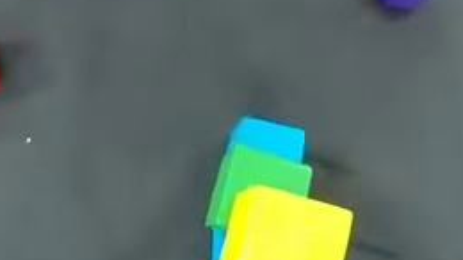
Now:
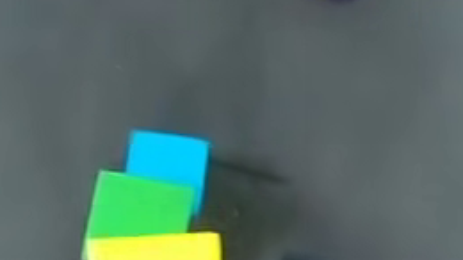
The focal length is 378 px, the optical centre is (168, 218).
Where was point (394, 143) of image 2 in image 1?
[438, 148]
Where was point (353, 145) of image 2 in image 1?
[405, 146]
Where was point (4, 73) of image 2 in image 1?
[95, 52]
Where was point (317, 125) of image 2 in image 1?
[378, 127]
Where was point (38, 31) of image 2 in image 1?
[129, 16]
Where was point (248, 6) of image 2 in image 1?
[320, 16]
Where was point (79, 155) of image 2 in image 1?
[172, 136]
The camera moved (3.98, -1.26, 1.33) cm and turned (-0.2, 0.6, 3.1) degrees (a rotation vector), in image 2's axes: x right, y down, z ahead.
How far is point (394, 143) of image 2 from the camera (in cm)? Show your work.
Same point in image 1: (438, 148)
Lens distortion: too large to triangulate
Depth: about 17.6 cm
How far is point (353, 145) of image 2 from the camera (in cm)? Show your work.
Same point in image 1: (405, 146)
Lens distortion: too large to triangulate
Depth: about 17.6 cm
